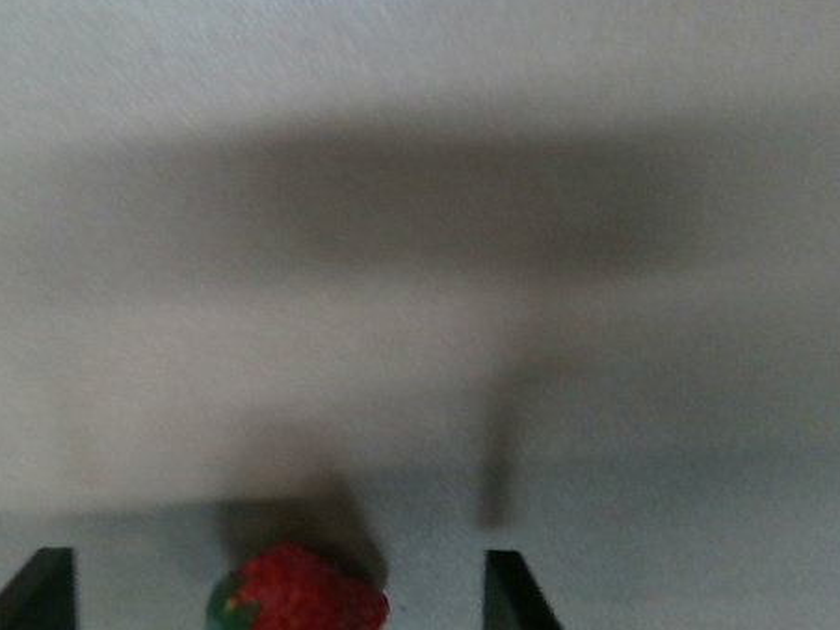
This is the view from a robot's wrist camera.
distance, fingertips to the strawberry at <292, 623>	1.1 in.
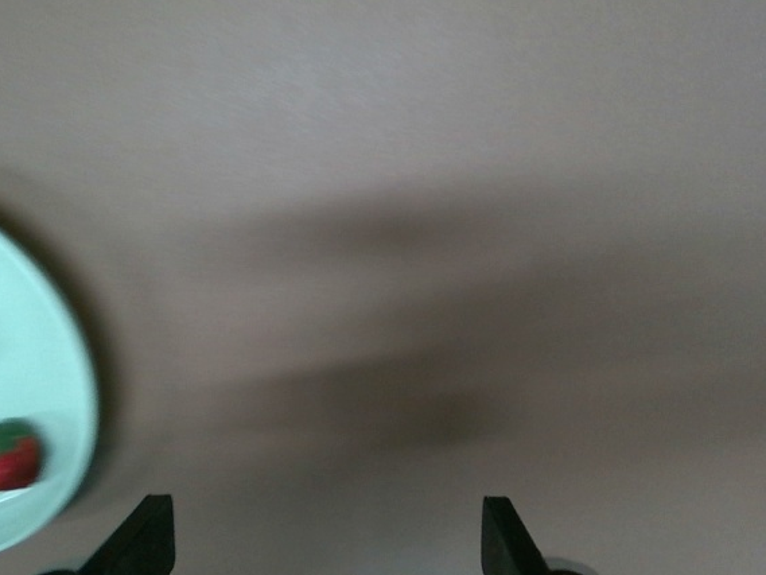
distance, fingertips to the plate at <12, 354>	7.4 in.
